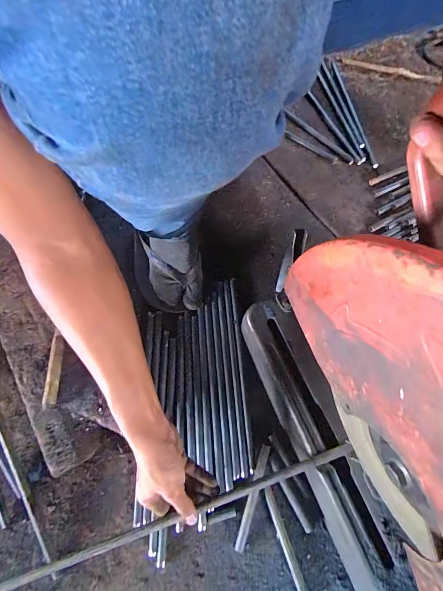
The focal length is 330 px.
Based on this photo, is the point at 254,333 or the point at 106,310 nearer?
the point at 106,310

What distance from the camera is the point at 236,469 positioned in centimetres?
47.8

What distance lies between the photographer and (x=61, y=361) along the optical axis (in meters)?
0.476

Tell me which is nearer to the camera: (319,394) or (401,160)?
(319,394)

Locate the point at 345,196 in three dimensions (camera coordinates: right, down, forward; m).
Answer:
(0.247, -0.197, 0.651)

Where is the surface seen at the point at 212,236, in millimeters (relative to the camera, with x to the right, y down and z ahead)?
(-17, -109, 601)

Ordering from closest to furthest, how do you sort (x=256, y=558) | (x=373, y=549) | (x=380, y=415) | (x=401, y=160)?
(x=380, y=415)
(x=373, y=549)
(x=256, y=558)
(x=401, y=160)

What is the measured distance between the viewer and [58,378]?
470 millimetres

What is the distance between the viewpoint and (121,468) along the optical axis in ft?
1.609

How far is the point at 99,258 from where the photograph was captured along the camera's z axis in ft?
1.132

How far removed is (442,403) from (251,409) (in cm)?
37.0

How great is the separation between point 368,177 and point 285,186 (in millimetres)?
176

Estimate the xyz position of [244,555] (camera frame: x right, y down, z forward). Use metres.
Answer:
(0.032, 0.359, 0.451)

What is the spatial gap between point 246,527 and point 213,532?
49mm

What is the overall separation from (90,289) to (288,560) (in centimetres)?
44.2

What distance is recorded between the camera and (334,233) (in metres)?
0.622

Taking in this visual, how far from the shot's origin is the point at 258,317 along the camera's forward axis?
0.498 meters

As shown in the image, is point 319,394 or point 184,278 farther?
point 184,278

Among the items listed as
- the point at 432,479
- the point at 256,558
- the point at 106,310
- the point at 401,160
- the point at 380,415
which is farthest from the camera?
the point at 401,160

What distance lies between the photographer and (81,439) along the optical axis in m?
0.456

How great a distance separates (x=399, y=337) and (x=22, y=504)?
0.560m

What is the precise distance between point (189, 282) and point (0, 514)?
1.443 feet

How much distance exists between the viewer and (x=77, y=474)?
488 millimetres
